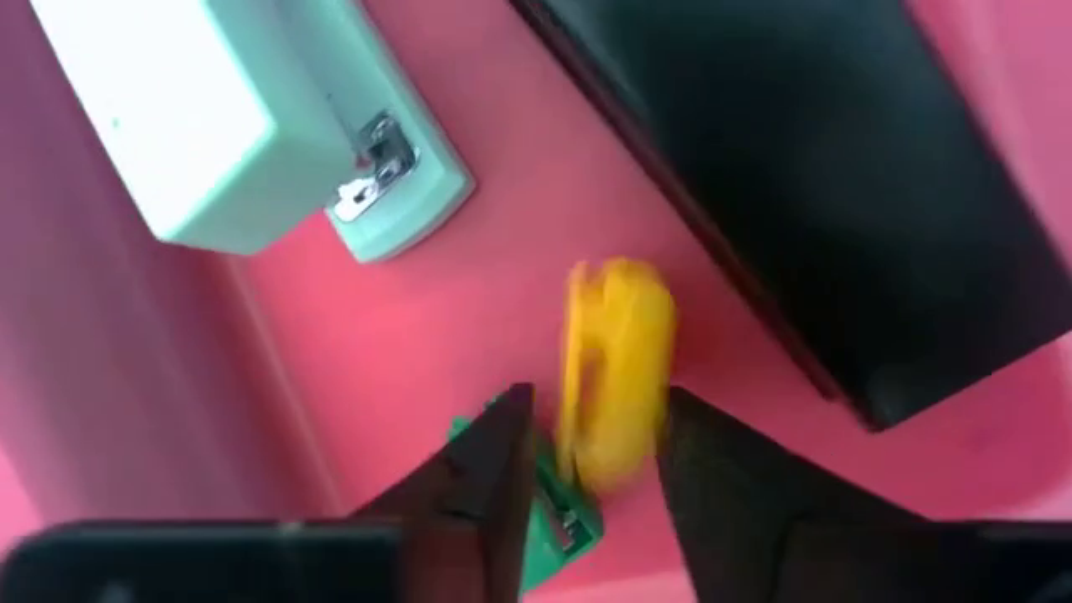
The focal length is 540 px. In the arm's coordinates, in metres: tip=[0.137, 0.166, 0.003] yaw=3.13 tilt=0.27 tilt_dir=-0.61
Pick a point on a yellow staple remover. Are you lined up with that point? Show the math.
Yellow staple remover: pixel (615, 372)
Going straight down, the gripper lands at: (590, 401)
Offset right in the image ~ 0.007 m
Offset up in the image ~ 0.011 m
Image right, in the arm's axes = (cos(yaw), sin(yaw)) = (cos(3.13), sin(3.13)) = (-1.000, 0.012)
Image up, in the arm's axes = (-sin(yaw), cos(yaw)) = (-0.012, -1.000)
Move = offset right * image right + offset up * image up = 0.007 * (-1.000, 0.012) + 0.011 * (-0.012, -1.000) = (-0.007, -0.011) m
New position = tip + move = (0.137, 0.166) + (-0.007, -0.011) = (0.130, 0.155) m
Distance to move = sqrt((-0.007)**2 + (-0.011)**2) = 0.013 m
Lined up (within 0.02 m)? 0.013 < 0.02, so yes
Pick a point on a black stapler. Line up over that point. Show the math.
Black stapler: pixel (838, 185)
Going straight down, the gripper lands at: (590, 401)
Offset right in the image ~ 0.033 m
Offset up in the image ~ 0.041 m
Image right, in the arm's axes = (cos(yaw), sin(yaw)) = (cos(3.13), sin(3.13)) = (-1.000, 0.012)
Image up, in the arm's axes = (-sin(yaw), cos(yaw)) = (-0.012, -1.000)
Move = offset right * image right + offset up * image up = 0.033 * (-1.000, 0.012) + 0.041 * (-0.012, -1.000) = (-0.033, -0.041) m
New position = tip + move = (0.137, 0.166) + (-0.033, -0.041) = (0.104, 0.125) m
Distance to move = sqrt((-0.033)**2 + (-0.041)**2) = 0.053 m
Lined up before the move (within 0.02 m)? 0.053 >= 0.02, so no
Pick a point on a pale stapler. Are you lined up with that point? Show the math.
Pale stapler: pixel (252, 126)
Going straight down, the gripper lands at: (590, 401)
Offset right in the image ~ -0.039 m
Offset up in the image ~ 0.050 m
Image right, in the arm's axes = (cos(yaw), sin(yaw)) = (cos(3.13), sin(3.13)) = (-1.000, 0.012)
Image up, in the arm's axes = (-sin(yaw), cos(yaw)) = (-0.012, -1.000)
Move = offset right * image right + offset up * image up = -0.039 * (-1.000, 0.012) + 0.050 * (-0.012, -1.000) = (0.038, -0.050) m
New position = tip + move = (0.137, 0.166) + (0.038, -0.050) = (0.175, 0.116) m
Distance to move = sqrt(0.038**2 + (-0.050)**2) = 0.063 m
Lined up (within 0.02 m)? 0.063 >= 0.02, so no
